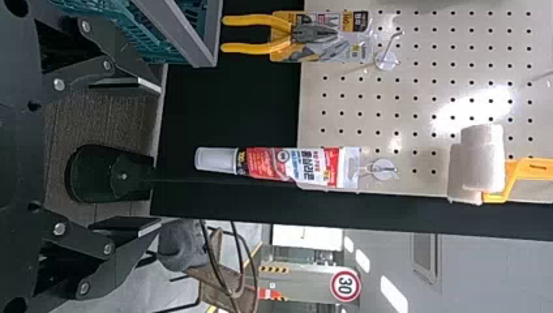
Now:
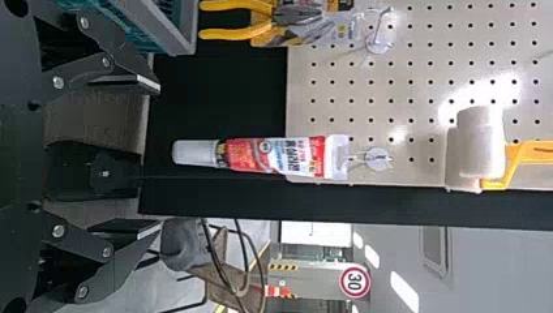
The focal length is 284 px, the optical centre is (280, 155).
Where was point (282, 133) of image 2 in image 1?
[294, 143]
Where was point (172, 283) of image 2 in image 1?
[166, 284]
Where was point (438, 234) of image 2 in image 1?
[429, 240]
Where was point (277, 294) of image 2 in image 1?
[267, 296]
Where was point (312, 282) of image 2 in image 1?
[303, 285]
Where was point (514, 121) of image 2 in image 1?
[510, 138]
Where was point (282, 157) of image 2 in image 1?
[298, 166]
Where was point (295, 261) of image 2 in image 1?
[286, 264]
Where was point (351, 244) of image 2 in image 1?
[342, 248]
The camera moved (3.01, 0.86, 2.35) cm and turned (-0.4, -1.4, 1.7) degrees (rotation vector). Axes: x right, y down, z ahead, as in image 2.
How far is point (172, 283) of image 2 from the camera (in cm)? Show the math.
Match in image 1: (166, 284)
Lens distortion: small
Without the rotation = (166, 284) rotated by (0.4, 1.4, -1.7) degrees = (178, 284)
Disparity in x = 178 - 172 = 6 px, too small to triangulate
Depth ≈ 204.4 cm
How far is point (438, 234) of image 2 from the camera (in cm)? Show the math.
Match in image 1: (429, 240)
Lens distortion: small
Without the rotation = (429, 240) rotated by (0.4, 1.4, -1.7) degrees = (440, 234)
Disparity in x = 440 - 438 = 2 px, too small to triangulate
Depth ≈ 353.0 cm
